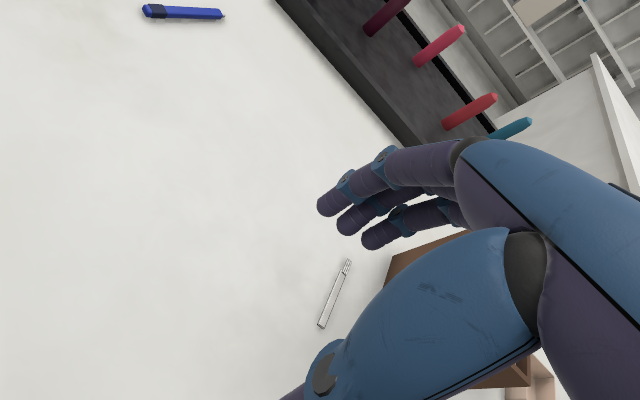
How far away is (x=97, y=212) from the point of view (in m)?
0.367

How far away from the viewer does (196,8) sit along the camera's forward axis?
0.538 meters

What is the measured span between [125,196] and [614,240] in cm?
40.4

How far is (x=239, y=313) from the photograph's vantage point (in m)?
0.420

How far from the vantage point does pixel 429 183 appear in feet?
0.503

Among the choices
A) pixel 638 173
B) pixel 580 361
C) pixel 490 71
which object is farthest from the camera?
pixel 490 71

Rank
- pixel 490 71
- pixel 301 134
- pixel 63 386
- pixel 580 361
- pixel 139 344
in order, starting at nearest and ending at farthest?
pixel 580 361
pixel 63 386
pixel 139 344
pixel 301 134
pixel 490 71

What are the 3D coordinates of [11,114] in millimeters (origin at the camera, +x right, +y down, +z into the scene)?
(-277, -77, 351)

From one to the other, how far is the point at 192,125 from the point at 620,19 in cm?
404.5

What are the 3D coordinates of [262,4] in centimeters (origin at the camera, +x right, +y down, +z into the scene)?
(-9.7, -32.9, 65.7)

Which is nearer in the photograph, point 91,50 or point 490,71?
point 91,50

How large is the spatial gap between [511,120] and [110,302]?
11.865 feet

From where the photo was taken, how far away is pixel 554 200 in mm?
83

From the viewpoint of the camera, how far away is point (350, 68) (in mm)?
716

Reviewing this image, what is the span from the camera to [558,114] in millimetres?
2917

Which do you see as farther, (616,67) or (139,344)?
(616,67)

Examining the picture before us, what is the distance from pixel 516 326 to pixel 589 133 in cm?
300.3

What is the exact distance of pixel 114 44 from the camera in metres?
0.446

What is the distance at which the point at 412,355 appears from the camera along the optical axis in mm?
85

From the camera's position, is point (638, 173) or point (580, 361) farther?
point (638, 173)

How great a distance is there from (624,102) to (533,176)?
12.326 feet

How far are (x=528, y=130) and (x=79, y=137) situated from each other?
129.90 inches

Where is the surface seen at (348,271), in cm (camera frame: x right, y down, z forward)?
(4.0, 10.1, 55.1)
